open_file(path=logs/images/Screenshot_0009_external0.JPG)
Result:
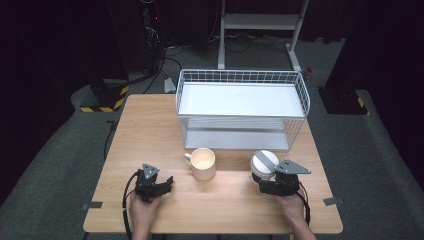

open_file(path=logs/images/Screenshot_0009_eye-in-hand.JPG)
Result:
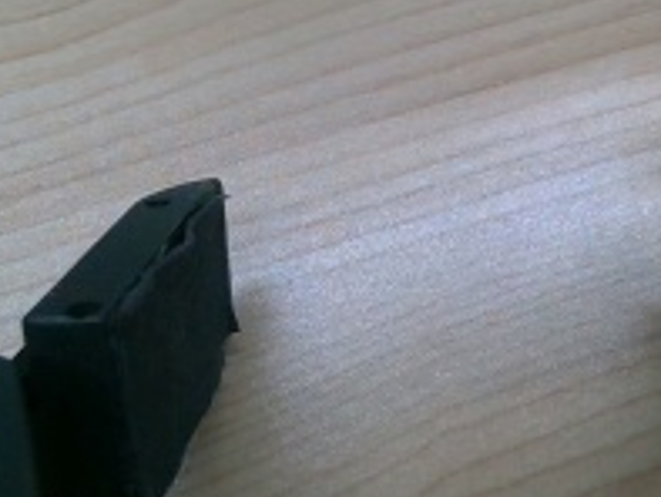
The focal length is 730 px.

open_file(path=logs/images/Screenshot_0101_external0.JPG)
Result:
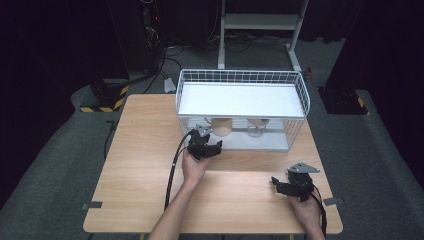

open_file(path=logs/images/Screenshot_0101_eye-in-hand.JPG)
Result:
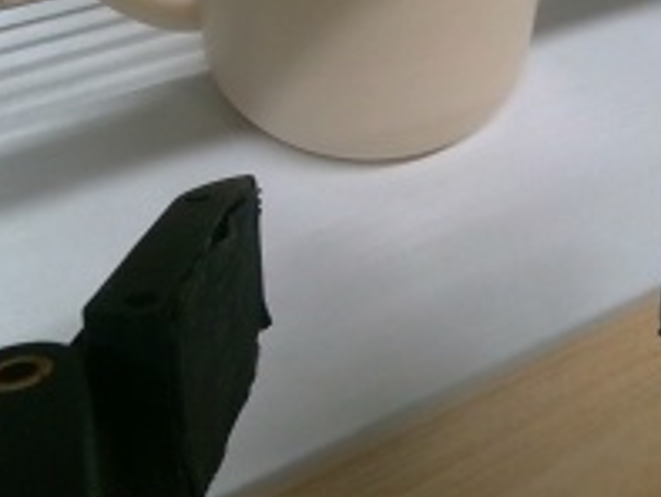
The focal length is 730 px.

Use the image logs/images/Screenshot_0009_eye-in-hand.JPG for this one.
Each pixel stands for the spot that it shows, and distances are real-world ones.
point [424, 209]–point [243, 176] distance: 3 cm
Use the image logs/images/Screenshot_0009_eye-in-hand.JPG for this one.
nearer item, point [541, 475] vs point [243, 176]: point [541, 475]
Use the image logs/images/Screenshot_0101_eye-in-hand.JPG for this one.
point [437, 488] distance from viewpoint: 16 cm
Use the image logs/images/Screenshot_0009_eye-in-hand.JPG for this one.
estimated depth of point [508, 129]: 12 cm
